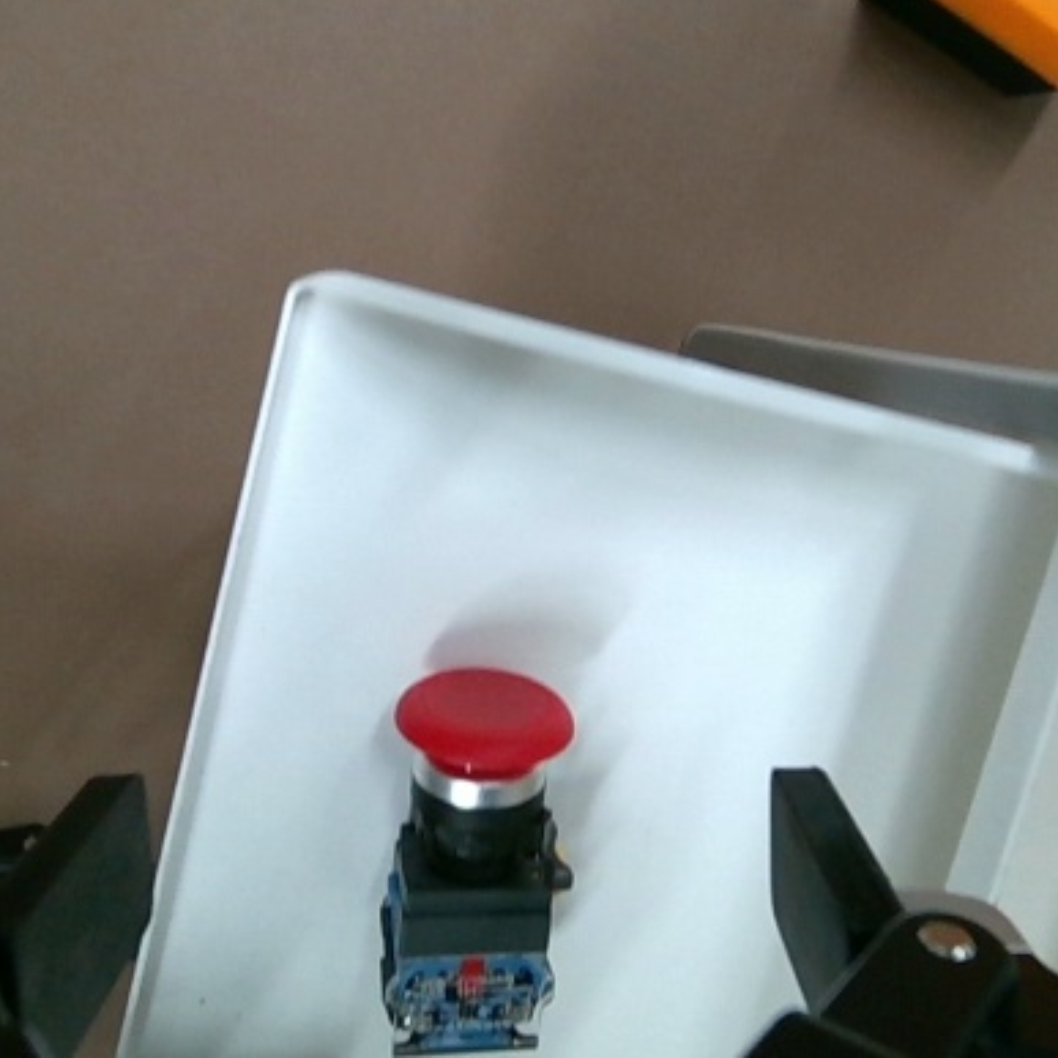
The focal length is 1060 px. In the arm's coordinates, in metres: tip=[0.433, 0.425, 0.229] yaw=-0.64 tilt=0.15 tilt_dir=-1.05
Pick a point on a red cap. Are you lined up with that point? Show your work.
Red cap: pixel (482, 723)
Where the gripper would land: (430, 624)
Offset right in the image: about 0.009 m
Offset up in the image: about -0.016 m
Image right, in the arm's axes = (cos(yaw), sin(yaw)) = (cos(-0.64), sin(-0.64)) = (0.802, -0.597)
Image up, in the arm's axes = (-sin(yaw), cos(yaw)) = (0.597, 0.802)
Move = offset right * image right + offset up * image up = 0.009 * (0.802, -0.597) + (-0.016) * (0.597, 0.802) = (-0.002, -0.018) m
Target = tip + move = (0.433, 0.425) + (-0.002, -0.018) = (0.431, 0.407) m
Distance to move = sqrt((-0.002)^2 + (-0.018)^2) = 0.018 m
Lined up (within 0.02 m)? 0.018 < 0.02, so yes
